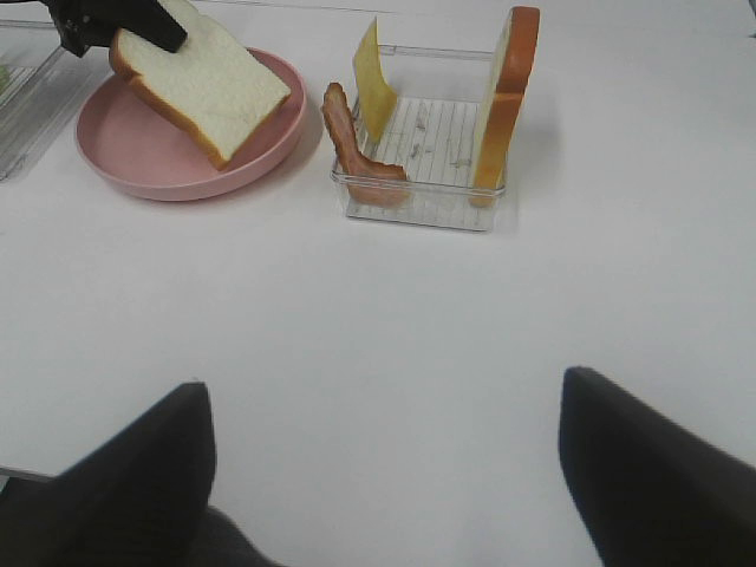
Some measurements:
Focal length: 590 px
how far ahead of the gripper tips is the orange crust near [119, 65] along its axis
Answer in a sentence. The forward offset of the orange crust near [119, 65] from the gripper's fingertips along the approach axis is 15.7 in.
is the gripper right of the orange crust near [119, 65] Yes.
